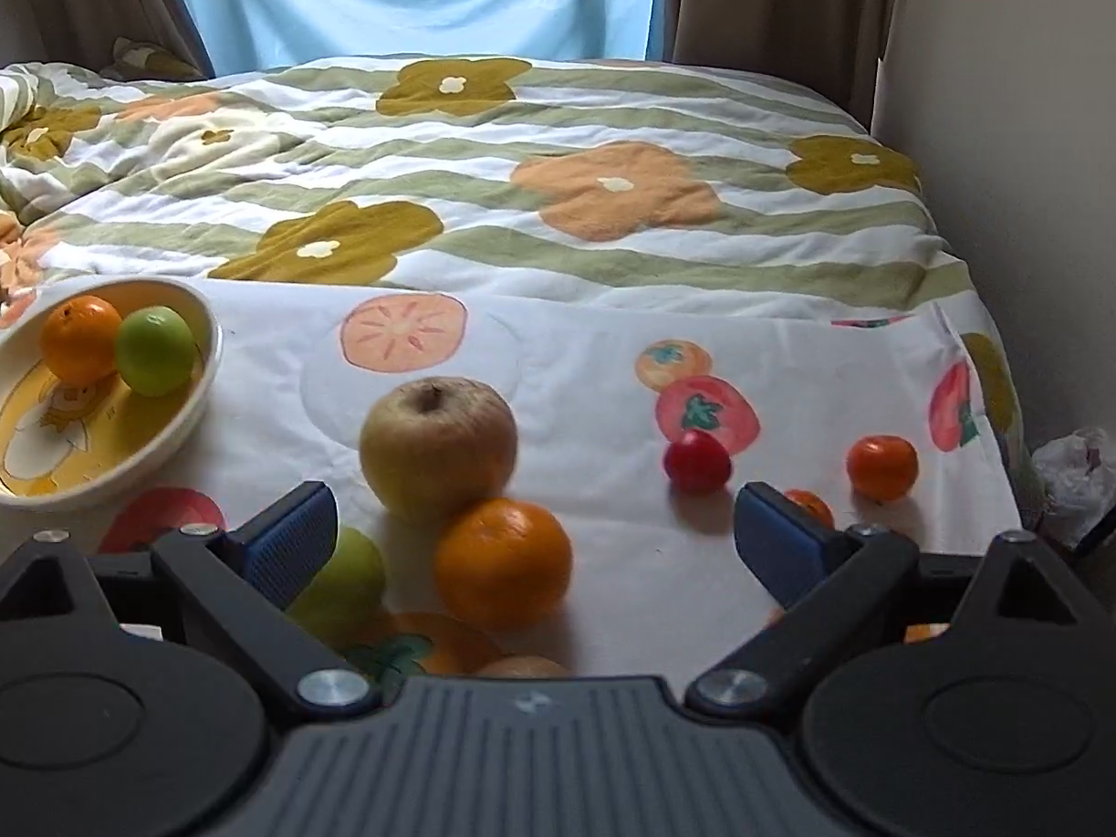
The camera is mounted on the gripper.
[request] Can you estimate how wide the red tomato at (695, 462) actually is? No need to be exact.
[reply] 0.03 metres
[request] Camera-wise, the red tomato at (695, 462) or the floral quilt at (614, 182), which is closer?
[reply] The red tomato
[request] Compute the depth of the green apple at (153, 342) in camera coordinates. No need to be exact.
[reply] 0.36 metres
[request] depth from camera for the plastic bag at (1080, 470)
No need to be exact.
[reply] 0.61 metres
